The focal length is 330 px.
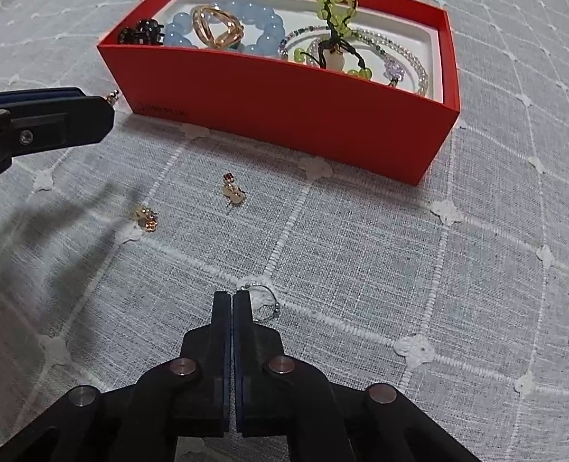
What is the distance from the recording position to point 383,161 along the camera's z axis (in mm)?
153

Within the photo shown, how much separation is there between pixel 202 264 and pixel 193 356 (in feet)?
0.213

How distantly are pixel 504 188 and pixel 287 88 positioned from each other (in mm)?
139

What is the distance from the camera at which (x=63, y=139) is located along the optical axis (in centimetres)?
9.1

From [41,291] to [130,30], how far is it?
0.486 feet

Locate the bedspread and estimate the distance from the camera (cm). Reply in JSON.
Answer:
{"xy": [481, 257], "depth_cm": 14.1}

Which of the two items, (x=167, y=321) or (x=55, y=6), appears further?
(x=55, y=6)

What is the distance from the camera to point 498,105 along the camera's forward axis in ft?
0.631

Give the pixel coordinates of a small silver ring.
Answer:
[262,302]

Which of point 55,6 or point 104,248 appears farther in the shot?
point 55,6

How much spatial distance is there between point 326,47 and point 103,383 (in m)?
0.179

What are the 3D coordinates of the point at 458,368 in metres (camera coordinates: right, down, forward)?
(0.079, 0.060, 0.119)

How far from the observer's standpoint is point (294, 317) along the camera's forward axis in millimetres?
132

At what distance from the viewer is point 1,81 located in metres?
0.208

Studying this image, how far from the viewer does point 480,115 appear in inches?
7.28

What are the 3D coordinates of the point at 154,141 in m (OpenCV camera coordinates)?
(-0.074, -0.052, 0.171)

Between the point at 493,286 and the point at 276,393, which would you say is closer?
the point at 276,393

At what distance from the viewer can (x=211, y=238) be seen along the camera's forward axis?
0.147m

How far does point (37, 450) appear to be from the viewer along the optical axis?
0.133 feet
